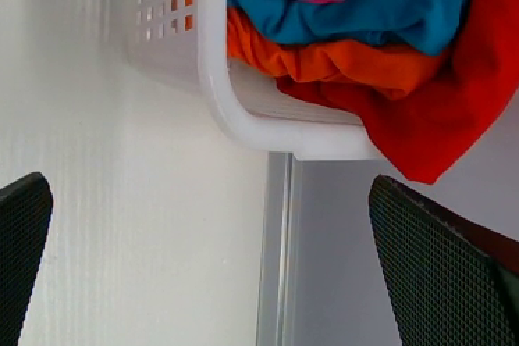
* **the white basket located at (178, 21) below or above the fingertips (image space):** above
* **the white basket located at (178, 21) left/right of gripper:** left
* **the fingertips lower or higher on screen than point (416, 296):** higher
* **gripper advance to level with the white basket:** 10 cm
